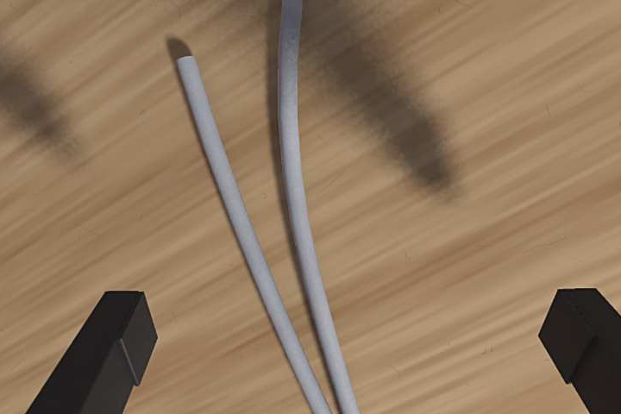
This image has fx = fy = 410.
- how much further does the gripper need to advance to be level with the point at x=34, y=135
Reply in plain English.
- The gripper's remaining advance to be level with the point at x=34, y=135 is 6.4cm.
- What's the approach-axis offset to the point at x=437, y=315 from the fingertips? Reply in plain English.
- In the gripper's forward direction, the gap from the tips to the point at x=437, y=315 measures 2.7cm.
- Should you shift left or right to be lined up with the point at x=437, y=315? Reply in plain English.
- Relative to the gripper, the point at x=437, y=315 is on the right.
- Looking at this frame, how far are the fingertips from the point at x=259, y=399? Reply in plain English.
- The distance separating the point at x=259, y=399 from the fingertips is 7.7cm.
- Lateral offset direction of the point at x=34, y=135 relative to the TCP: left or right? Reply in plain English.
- To grasp the point at x=34, y=135, the jaws have to slide left.
